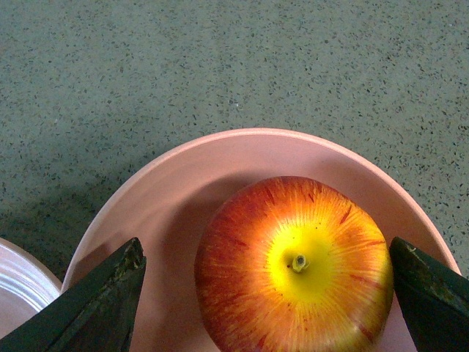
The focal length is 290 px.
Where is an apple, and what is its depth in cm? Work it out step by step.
Pixel: (294, 269)
Endpoints: (195, 264), (390, 264)
Apparent size = 390 - 195 = 195 px
True size: about 6.1 cm
Distance from the camera = focal length * true size / apparent size = 290 * 6.1 / 195 = 9.1 cm
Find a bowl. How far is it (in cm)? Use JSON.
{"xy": [165, 205], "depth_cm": 12.7}
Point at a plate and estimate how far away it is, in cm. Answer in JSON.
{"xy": [30, 287], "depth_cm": 11.9}
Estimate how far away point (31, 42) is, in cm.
20.8
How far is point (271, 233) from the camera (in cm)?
9.1
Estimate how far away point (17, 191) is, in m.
0.162
